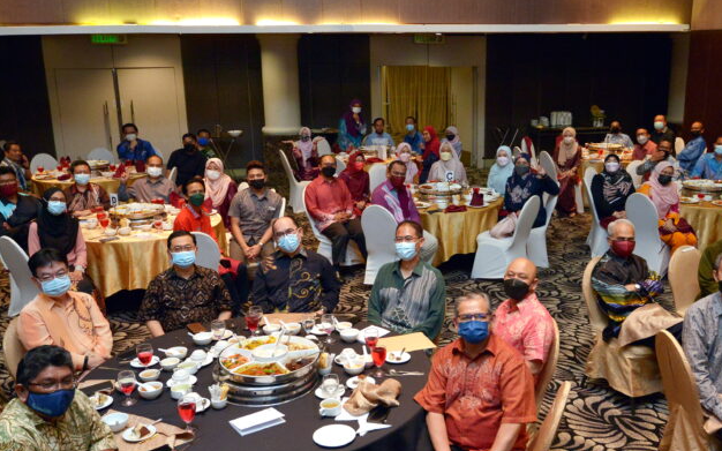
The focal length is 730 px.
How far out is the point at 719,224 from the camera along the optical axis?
26.9 ft

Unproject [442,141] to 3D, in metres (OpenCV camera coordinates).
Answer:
(1.46, -1.49, 12.90)

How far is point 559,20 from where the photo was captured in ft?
45.3

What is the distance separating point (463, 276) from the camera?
883 centimetres

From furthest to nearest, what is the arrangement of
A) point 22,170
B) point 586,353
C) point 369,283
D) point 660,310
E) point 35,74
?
point 35,74 → point 22,170 → point 369,283 → point 586,353 → point 660,310

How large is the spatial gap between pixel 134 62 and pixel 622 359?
13.8m

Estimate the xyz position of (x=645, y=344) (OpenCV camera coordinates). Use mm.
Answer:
(2163, 905, 5323)

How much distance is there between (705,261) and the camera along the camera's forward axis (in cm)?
531

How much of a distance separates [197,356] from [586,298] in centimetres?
295

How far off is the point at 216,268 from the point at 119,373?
273 cm

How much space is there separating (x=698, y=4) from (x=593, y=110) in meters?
3.39

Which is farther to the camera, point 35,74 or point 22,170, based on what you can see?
point 35,74

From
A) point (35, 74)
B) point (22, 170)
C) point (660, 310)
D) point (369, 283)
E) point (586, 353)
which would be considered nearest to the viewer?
point (660, 310)

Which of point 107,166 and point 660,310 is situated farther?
point 107,166

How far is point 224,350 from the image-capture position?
4.32 meters

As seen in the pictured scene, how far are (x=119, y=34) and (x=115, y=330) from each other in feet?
26.9

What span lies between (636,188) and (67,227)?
6.77 metres

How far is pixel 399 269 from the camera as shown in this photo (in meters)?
5.25

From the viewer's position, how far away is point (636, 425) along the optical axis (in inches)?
205

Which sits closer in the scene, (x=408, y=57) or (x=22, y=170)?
(x=22, y=170)

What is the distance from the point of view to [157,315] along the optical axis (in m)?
5.38

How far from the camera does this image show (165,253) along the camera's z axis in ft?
25.3

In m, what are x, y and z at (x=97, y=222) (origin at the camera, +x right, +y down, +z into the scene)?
(-2.76, -0.03, 8.21)
